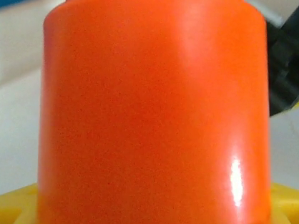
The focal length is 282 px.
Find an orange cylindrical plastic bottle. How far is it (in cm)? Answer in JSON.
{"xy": [154, 100], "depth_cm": 5.4}
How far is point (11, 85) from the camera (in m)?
0.52
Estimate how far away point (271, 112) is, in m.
0.20
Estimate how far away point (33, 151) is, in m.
0.39
